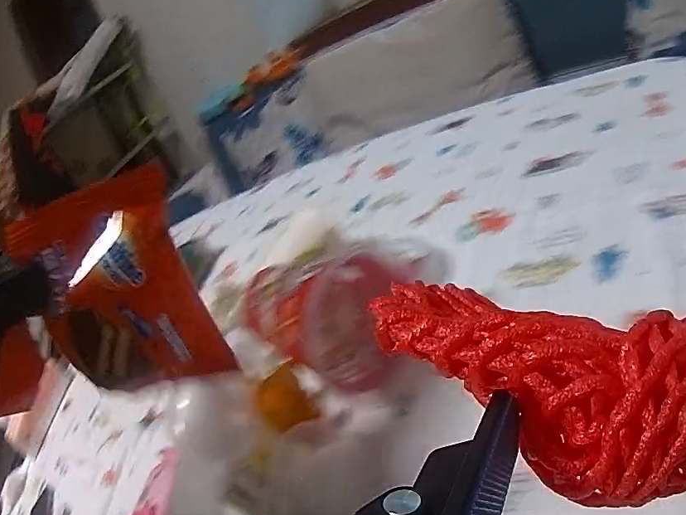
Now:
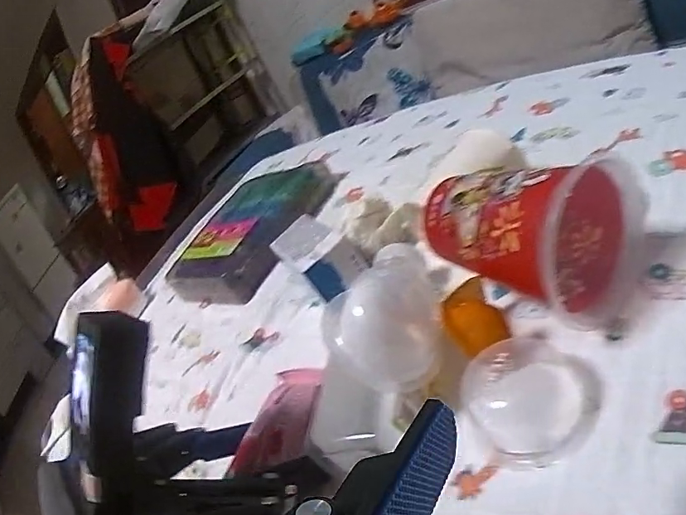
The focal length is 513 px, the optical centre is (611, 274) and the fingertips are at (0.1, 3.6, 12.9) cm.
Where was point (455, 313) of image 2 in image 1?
[266, 398]
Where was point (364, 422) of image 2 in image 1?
[201, 498]
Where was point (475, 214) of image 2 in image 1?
[272, 307]
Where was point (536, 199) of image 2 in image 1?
[307, 293]
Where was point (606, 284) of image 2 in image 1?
[394, 362]
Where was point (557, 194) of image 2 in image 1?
[318, 289]
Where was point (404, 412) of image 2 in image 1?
[234, 488]
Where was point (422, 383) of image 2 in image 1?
[250, 461]
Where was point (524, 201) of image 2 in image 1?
[302, 295]
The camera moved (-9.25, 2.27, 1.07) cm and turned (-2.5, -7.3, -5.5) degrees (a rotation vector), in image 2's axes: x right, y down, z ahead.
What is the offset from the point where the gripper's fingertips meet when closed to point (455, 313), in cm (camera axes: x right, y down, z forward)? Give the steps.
Same point in image 1: (266, 398)
Lens distortion: too large to triangulate
Depth by eye: about 25.3 cm
Right of the camera: about -8.0 cm
Down from the camera: about 2.0 cm
From the fingertips = (right, down, depth) - fingertips = (-8.0, 2.0, 25.3) - (0.1, 3.6, 12.9) = (-8.1, -1.6, 12.4) cm
Between the fingers? no
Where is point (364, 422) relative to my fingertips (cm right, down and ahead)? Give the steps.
Same point in image 1: (201, 498)
Lens distortion: too large to triangulate
Depth by eye: about 21.8 cm
Right of the camera: about -11.9 cm
Down from the camera: about 7.1 cm
From the fingertips = (right, down, depth) - fingertips = (-11.9, 7.1, 21.8) - (0.1, 3.6, 12.9) = (-12.0, 3.5, 8.9) cm
Between the fingers? no
